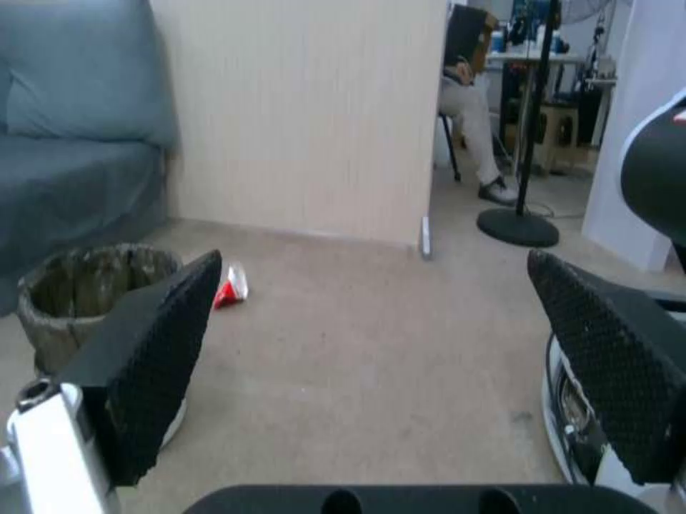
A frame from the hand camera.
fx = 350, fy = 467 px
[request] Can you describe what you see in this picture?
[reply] Between two black gripper fingers is a room with a blue-grey sofa, an open bin, a crumpled red and white item and a pale partition, with a seated person and a stand fan in the background.
[request] I need to know: is the trash bin seen at (82, 292) over 40 cm from the camera? Reply YES or NO.
[reply] YES
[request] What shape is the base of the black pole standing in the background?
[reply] The base is round and flat, like a disc.
[request] If you measured from the camera, how much farther would point (334, 61) be than point (490, 343), in centimeters? Tell me briefly.
[reply] 43.1 cm behind.
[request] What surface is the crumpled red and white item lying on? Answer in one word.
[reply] Floor
